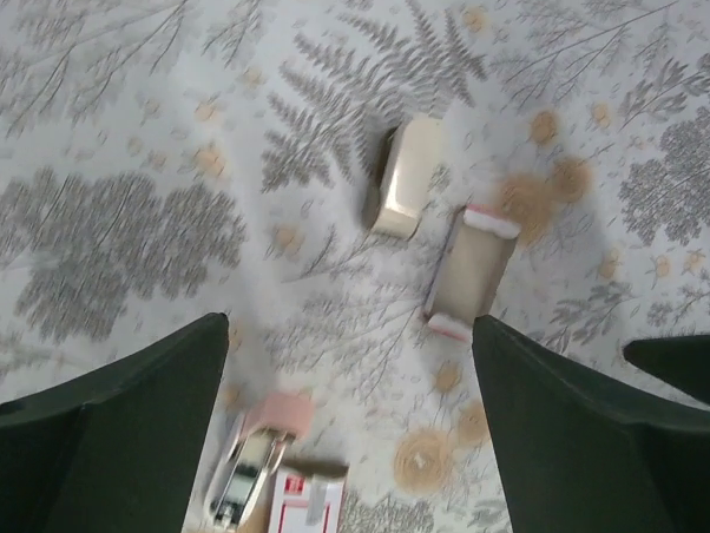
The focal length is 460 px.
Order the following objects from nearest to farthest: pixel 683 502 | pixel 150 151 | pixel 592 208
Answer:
pixel 683 502, pixel 150 151, pixel 592 208

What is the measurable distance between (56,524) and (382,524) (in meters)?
0.252

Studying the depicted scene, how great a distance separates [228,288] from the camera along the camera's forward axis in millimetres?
253

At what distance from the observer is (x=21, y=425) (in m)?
0.063

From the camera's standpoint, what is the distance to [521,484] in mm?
107

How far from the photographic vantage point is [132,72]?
0.778 feet

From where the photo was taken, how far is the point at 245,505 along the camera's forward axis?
0.793 ft

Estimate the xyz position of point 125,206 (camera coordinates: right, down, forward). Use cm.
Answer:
(-12.0, -3.1, 23.9)

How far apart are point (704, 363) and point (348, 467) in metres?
0.192

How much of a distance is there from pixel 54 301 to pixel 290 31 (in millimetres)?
191

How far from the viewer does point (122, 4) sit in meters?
0.235

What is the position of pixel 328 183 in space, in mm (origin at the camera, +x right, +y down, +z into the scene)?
(-15, -48, 264)

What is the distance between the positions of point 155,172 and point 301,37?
11.0 centimetres

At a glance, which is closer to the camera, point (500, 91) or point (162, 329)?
point (162, 329)

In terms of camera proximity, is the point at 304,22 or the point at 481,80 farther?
the point at 481,80

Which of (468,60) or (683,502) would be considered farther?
(468,60)

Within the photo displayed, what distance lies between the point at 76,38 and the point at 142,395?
0.722 feet

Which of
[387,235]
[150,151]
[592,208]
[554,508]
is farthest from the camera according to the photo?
[592,208]

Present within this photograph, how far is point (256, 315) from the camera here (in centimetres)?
25.7

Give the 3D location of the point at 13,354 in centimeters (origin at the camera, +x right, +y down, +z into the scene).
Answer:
(-17.2, 4.4, 23.0)

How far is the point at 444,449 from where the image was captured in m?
0.288

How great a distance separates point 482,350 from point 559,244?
19.2cm

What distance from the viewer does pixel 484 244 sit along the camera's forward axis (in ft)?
0.936
